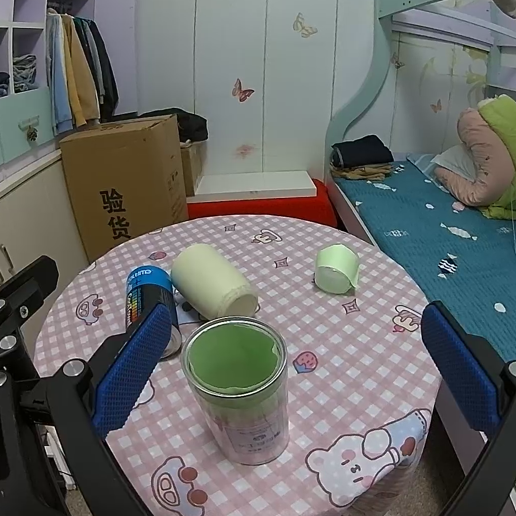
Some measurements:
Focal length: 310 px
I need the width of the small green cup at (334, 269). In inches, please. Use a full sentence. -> The breadth of the small green cup at (334, 269) is about 2.4 in.
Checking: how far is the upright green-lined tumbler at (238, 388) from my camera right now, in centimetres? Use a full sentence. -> Measured from the camera, the upright green-lined tumbler at (238, 388) is 16.0 cm away.
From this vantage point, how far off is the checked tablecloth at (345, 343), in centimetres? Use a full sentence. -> The checked tablecloth at (345, 343) has a depth from the camera of 34.9 cm.
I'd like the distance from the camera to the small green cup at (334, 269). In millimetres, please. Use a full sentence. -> The range from the camera to the small green cup at (334, 269) is 409 mm.
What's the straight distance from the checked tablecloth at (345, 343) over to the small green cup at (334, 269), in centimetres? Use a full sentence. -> The straight-line distance between the checked tablecloth at (345, 343) and the small green cup at (334, 269) is 10.2 cm.
